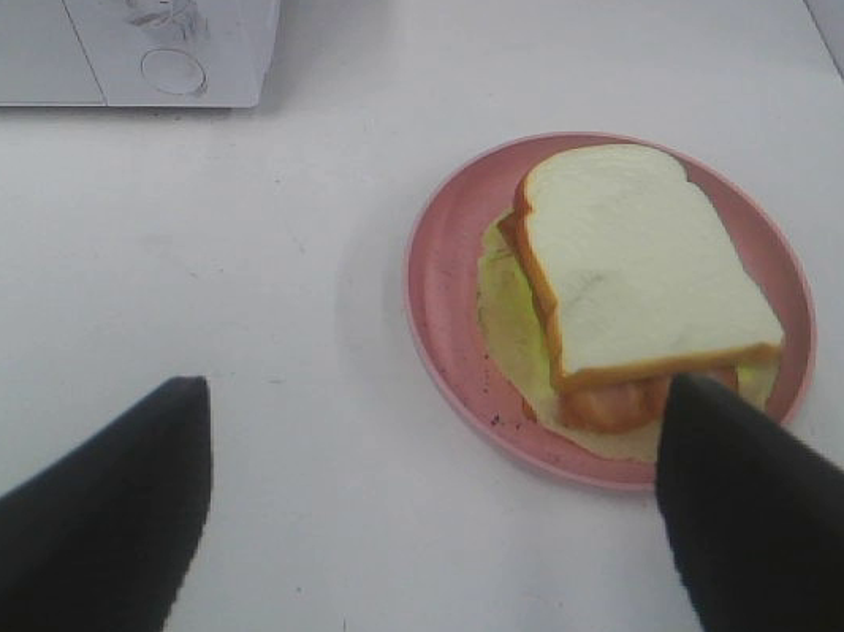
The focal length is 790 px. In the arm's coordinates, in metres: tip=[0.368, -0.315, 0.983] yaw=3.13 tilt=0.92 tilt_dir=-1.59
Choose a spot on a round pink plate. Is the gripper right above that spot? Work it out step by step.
Round pink plate: pixel (444, 273)
Spot straight below the gripper: (417, 622)
Gap right in the image: about 0.014 m
Gap up in the image: about 0.170 m
Image right, in the arm's axes = (cos(yaw), sin(yaw)) = (cos(3.13), sin(3.13)) = (-1.000, 0.012)
Image up, in the arm's axes = (-sin(yaw), cos(yaw)) = (-0.012, -1.000)
Move = gap right * image right + gap up * image up = 0.014 * (-1.000, 0.012) + 0.170 * (-0.012, -1.000) = (-0.016, -0.170) m
Goal = tip + move = (0.368, -0.315) + (-0.016, -0.170) = (0.352, -0.485) m
Distance to move = sqrt((-0.016)^2 + (-0.170)^2) = 0.171 m
Lined up (within 0.02 m)? 0.171 >= 0.02, so no
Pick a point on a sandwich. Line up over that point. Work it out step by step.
Sandwich: pixel (635, 265)
Spot straight below the gripper: (417, 622)
Gap right in the image: about 0.105 m
Gap up in the image: about 0.150 m
Image right, in the arm's axes = (cos(yaw), sin(yaw)) = (cos(3.13), sin(3.13)) = (-1.000, 0.012)
Image up, in the arm's axes = (-sin(yaw), cos(yaw)) = (-0.012, -1.000)
Move = gap right * image right + gap up * image up = 0.105 * (-1.000, 0.012) + 0.150 * (-0.012, -1.000) = (-0.107, -0.149) m
Goal = tip + move = (0.368, -0.315) + (-0.107, -0.149) = (0.261, -0.464) m
Distance to move = sqrt((-0.107)^2 + (-0.149)^2) = 0.183 m
Lined up before moving (within 0.02 m)? 0.183 >= 0.02, so no
